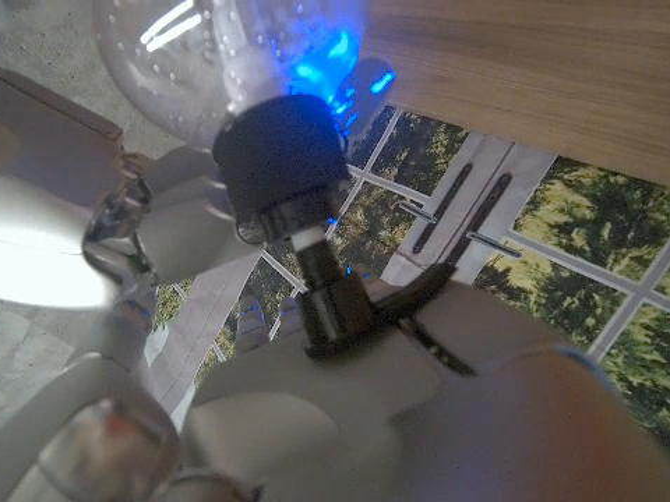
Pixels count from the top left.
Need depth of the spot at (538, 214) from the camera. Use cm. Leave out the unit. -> 39.5
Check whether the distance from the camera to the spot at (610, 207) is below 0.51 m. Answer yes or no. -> yes
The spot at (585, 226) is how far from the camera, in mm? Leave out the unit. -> 371
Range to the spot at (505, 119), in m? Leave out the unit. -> 0.396
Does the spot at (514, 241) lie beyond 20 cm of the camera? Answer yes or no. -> yes
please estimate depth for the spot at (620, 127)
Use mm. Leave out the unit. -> 317
